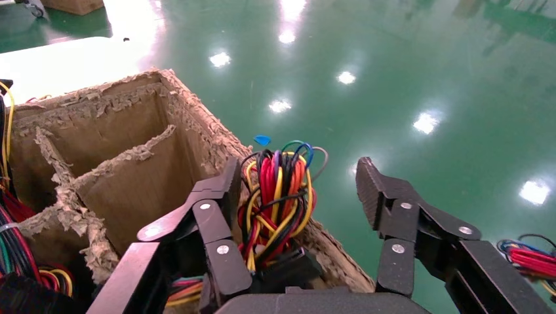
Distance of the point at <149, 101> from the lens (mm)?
249 mm, roughly.

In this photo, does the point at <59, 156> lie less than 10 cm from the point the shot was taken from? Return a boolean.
false

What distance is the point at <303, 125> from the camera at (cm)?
Somewhere near 155.5 cm.

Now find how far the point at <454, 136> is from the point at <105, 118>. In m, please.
Around 1.808 m, point to point.

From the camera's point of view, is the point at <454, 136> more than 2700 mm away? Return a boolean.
false

